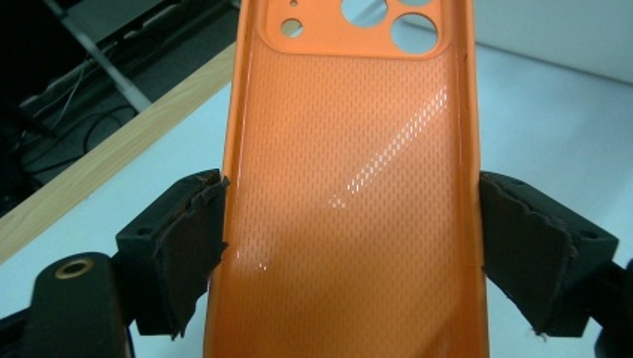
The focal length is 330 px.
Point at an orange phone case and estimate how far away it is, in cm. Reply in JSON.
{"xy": [350, 276], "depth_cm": 8.8}
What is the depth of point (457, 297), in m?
0.086
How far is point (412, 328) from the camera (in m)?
0.085
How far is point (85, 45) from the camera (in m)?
1.332
